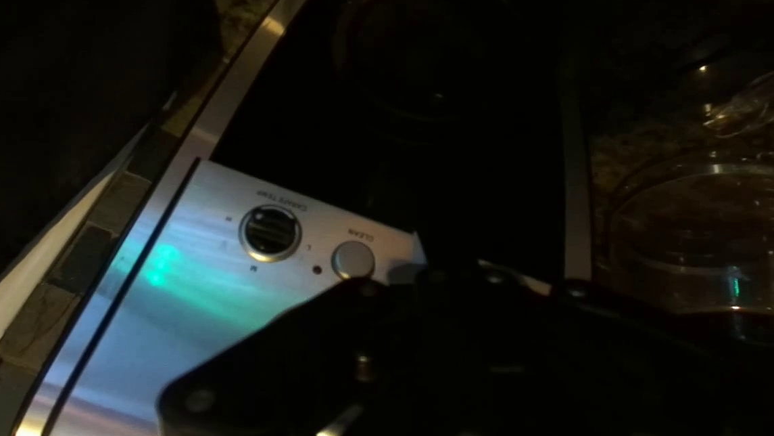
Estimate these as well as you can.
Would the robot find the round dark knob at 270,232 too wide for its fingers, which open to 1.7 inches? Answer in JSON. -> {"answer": false}
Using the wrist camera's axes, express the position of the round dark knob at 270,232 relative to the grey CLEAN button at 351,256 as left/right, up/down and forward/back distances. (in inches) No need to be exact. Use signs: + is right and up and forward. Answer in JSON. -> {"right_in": -1, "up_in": 0, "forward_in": 0}
